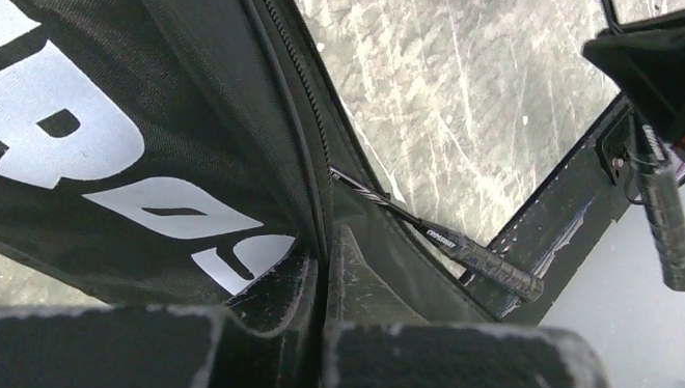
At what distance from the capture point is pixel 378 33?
36.9 centimetres

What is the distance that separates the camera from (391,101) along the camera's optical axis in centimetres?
38.1

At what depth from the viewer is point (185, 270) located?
28.1cm

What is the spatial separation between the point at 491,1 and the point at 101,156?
37.1cm

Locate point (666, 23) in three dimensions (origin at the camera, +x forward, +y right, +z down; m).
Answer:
(0.232, 0.174, -0.092)

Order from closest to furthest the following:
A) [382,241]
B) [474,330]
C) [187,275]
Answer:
1. [474,330]
2. [187,275]
3. [382,241]

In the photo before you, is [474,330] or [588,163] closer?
[474,330]

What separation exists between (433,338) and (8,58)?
0.874 ft

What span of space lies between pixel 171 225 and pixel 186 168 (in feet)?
0.132

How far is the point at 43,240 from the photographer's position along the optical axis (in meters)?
0.268

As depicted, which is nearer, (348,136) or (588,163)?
(348,136)

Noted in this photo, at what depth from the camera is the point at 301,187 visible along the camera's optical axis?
12.2 cm

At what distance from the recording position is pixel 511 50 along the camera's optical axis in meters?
0.447

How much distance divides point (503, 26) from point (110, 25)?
0.365m

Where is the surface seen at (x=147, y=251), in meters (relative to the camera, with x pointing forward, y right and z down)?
(0.276, -0.119, 0.035)

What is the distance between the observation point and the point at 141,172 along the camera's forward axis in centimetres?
25.0

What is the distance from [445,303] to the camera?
1.403 ft

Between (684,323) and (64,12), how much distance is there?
2.819 feet

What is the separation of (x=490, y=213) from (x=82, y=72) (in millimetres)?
371

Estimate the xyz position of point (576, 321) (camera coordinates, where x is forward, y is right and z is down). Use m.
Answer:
(0.535, 0.282, 0.153)

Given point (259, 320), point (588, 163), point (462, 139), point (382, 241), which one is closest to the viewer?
point (259, 320)

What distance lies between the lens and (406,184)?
1.303 feet

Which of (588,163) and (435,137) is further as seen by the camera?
(588,163)
